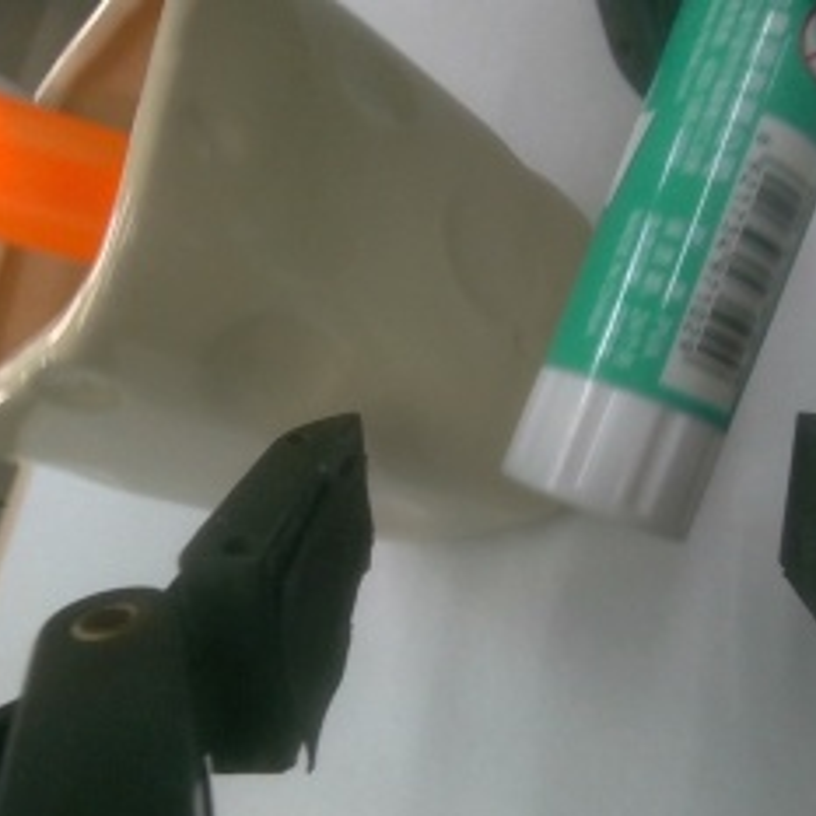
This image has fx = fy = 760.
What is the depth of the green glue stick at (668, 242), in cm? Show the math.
True size ≈ 2.3 cm
Edge pixels: (603, 217), (782, 287)
Size in pixels = √((782 − 603)² + (287 − 217)²) = 192 px
Distance from the camera = focal length × true size ÷ size in pixels = 760 × 2.3 ÷ 192 = 9.1 cm
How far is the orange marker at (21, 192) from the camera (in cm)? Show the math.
True size ≈ 2.3 cm
Edge pixels: (7, 242), (46, 111)
Size in pixels = √((46 − 7)² + (242 − 111)²) = 137 px
Distance from the camera = focal length × true size ÷ size in pixels = 760 × 2.3 ÷ 137 = 12.8 cm
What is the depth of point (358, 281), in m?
0.118
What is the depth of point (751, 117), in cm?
8.7
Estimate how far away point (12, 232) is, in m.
0.128
